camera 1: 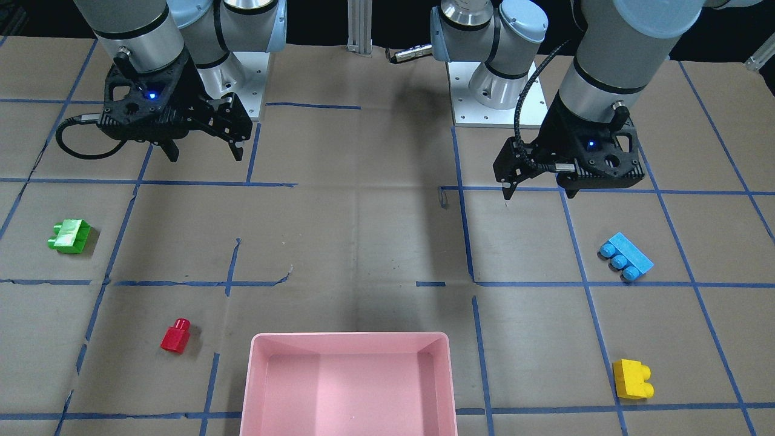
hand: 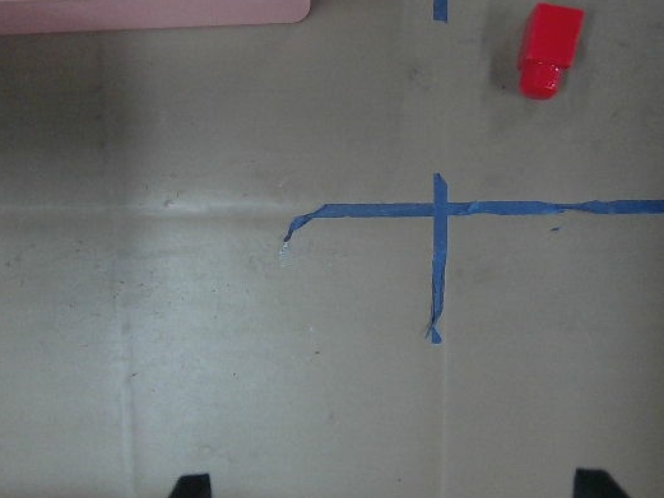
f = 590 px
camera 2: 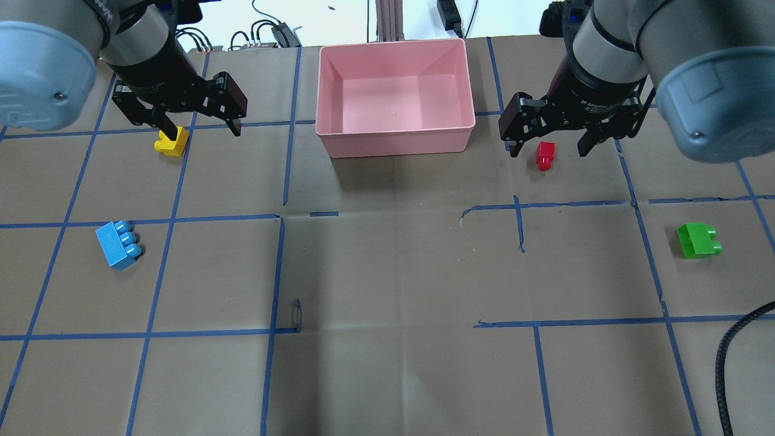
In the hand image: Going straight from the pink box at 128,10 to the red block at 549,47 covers two hundred seventy-six millimetres.
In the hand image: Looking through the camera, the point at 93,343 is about four hundred seventy-one millimetres away.
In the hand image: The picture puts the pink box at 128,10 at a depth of three hundred ninety-one millimetres.
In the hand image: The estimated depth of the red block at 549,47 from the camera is three hundred ninety-four millimetres.
